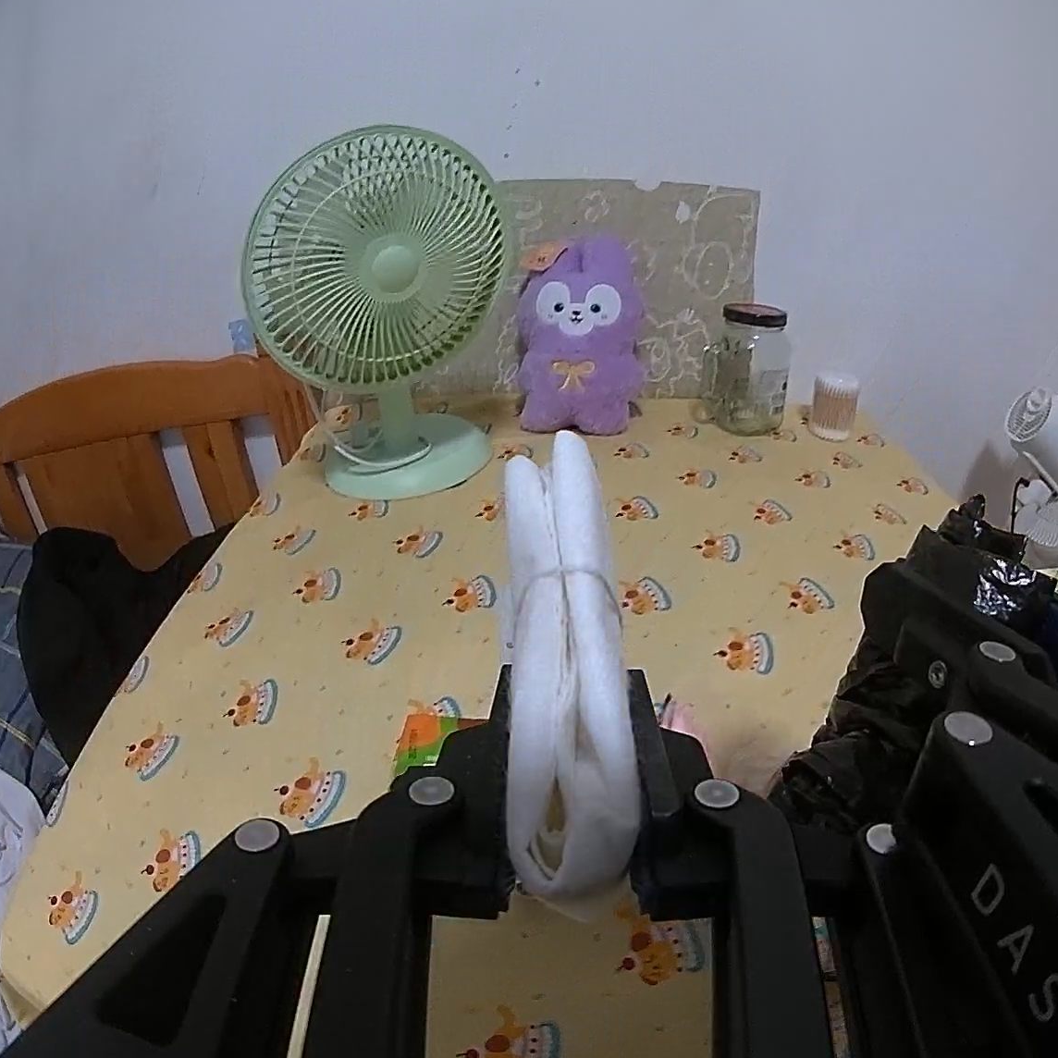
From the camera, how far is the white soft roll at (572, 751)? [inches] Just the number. 3.1
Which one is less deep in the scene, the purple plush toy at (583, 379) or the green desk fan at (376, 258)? green desk fan
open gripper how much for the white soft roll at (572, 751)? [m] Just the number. 0.017
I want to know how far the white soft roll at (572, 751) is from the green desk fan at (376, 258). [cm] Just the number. 38.5
